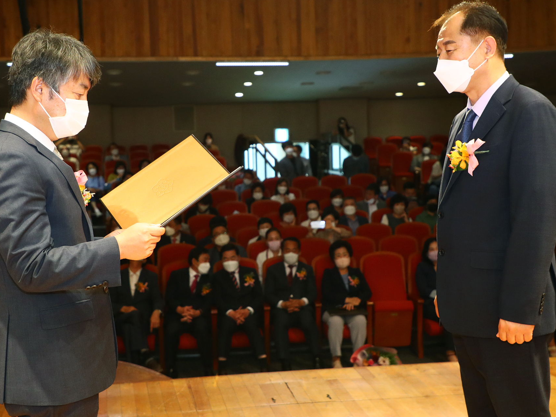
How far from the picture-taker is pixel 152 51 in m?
7.43

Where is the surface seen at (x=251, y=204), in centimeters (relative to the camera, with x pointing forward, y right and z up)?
(780, -37, 5)

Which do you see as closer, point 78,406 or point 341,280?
point 78,406

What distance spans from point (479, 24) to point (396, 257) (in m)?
3.62

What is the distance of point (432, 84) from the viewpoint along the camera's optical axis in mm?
11566

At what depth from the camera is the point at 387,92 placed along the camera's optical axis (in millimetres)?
12544

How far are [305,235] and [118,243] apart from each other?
497 centimetres

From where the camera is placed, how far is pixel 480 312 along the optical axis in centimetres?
160

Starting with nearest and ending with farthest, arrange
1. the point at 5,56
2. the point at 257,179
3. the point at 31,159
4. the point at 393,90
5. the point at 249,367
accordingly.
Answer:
the point at 31,159, the point at 249,367, the point at 5,56, the point at 257,179, the point at 393,90

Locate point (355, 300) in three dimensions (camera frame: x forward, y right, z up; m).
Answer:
(4.72, 0.65, -0.77)

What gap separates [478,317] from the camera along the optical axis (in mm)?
1600

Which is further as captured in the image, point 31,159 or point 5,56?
point 5,56

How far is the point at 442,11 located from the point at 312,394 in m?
6.33

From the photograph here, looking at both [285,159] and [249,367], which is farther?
[285,159]

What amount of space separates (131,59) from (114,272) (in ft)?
21.9

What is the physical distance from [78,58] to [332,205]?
245 inches

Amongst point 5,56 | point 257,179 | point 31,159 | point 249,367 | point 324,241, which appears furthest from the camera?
point 257,179

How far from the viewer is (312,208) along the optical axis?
695cm

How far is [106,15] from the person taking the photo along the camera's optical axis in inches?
285

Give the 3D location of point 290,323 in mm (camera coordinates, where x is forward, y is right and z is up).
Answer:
(4628, 104, -949)

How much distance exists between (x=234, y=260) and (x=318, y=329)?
3.02 feet

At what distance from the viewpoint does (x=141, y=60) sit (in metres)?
7.46

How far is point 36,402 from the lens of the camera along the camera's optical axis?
131cm
